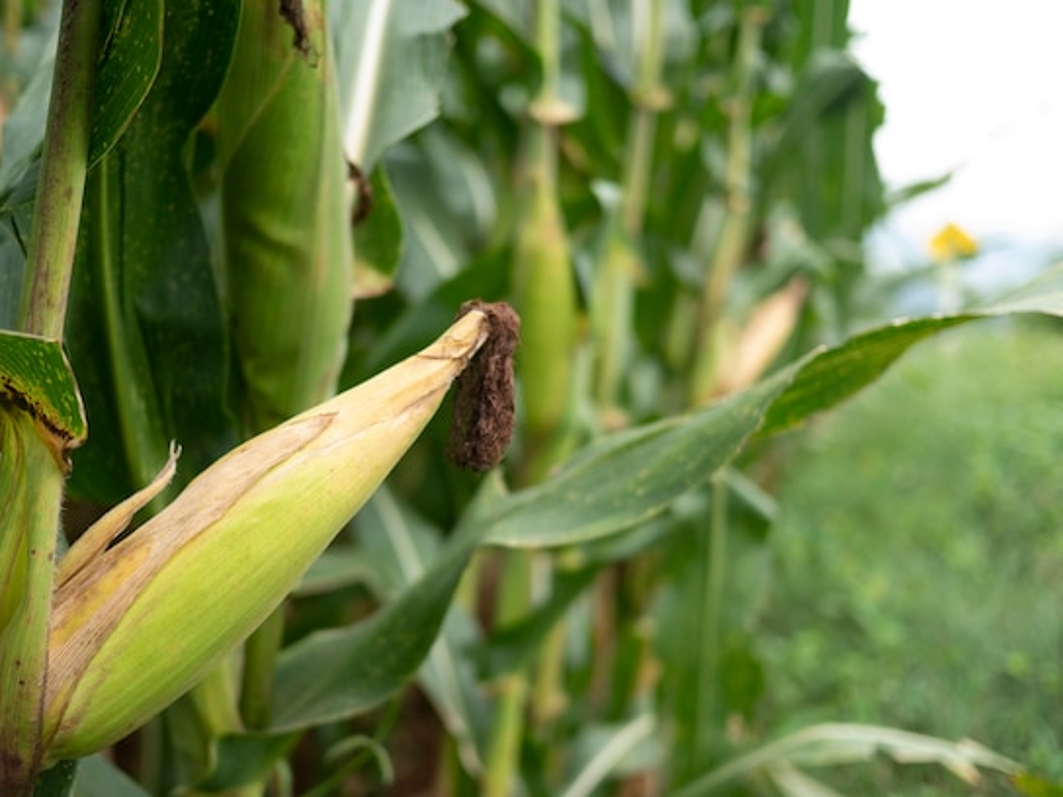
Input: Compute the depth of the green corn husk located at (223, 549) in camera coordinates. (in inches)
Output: 25.5 in
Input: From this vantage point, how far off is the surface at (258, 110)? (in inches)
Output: 29.0 in
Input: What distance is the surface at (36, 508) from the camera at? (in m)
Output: 0.639 m
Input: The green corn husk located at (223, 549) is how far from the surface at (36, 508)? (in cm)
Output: 7.2 cm
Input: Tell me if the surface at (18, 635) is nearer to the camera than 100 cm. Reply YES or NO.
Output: YES
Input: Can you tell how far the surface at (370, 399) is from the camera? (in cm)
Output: 67.1 cm
